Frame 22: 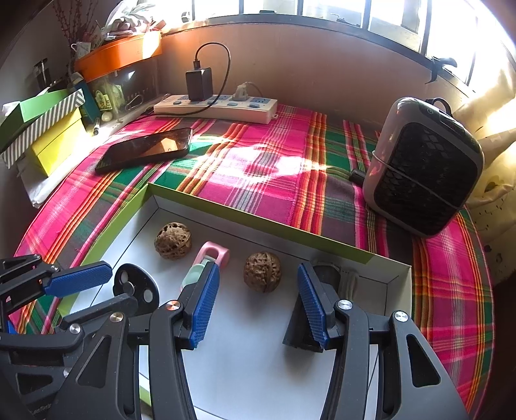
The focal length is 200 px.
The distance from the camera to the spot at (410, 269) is 11.4 centimeters.
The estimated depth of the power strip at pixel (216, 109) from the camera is 31.1 centimeters.
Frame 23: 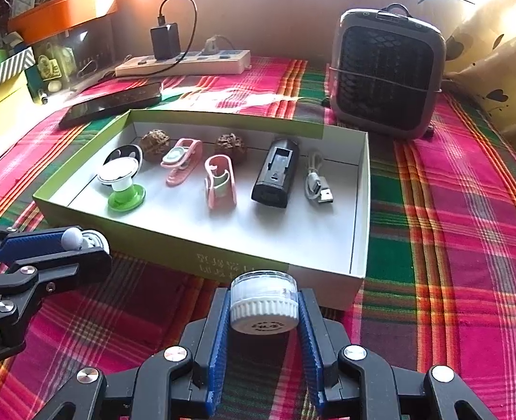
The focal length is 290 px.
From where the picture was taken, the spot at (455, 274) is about 16.7 centimeters away.
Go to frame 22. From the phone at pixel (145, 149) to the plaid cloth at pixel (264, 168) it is 17.8 centimeters.
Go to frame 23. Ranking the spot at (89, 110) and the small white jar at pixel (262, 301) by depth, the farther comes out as the spot at (89, 110).
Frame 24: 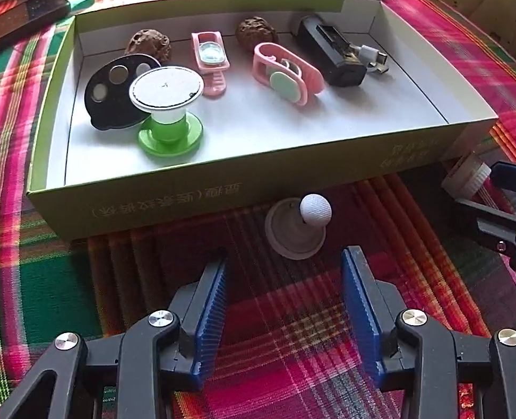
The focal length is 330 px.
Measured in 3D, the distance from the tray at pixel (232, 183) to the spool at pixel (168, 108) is 4.1 centimeters.
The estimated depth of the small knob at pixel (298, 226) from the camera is 12.6 centimeters.
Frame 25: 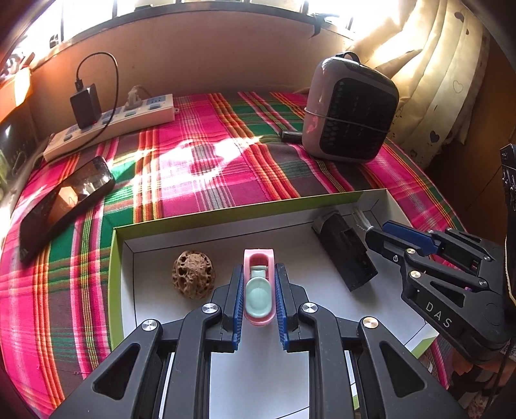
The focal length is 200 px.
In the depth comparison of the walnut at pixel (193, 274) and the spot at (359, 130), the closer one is the walnut at pixel (193, 274).
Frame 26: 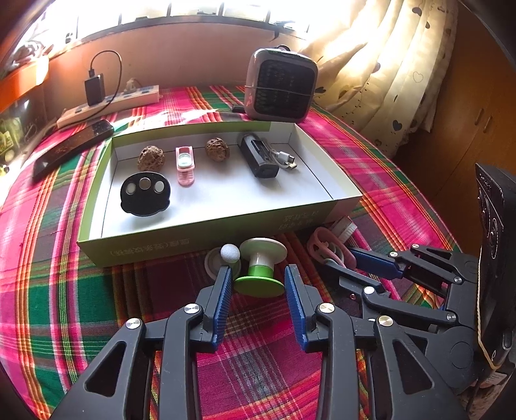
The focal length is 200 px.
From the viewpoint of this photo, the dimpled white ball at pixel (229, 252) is 11.8 centimeters away.
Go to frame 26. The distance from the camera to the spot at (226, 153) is 20.7 centimeters.
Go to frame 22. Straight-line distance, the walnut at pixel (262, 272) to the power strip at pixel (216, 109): 30.2 centimeters.
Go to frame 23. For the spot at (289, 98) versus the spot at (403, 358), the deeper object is the spot at (289, 98).
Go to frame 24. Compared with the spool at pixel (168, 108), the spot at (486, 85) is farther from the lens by 11.4 centimeters.
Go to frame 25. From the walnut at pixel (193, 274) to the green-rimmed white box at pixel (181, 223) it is 3.6 centimeters.
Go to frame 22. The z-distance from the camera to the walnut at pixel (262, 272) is 12.8 centimeters.
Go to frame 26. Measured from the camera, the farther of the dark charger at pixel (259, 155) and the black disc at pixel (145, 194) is the dark charger.
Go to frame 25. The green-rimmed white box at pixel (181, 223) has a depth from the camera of 12.4 centimeters.
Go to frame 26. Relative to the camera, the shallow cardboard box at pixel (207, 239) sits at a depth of 13.5 centimeters.
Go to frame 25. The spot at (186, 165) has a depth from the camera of 19.9 centimeters.
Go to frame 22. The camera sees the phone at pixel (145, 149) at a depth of 24.6 centimeters.
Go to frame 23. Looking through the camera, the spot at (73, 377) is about 5.9 centimeters away.
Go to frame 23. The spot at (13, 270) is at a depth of 9.2 centimeters.
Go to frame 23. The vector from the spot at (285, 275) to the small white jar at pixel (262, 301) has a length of 1.6 centimeters.
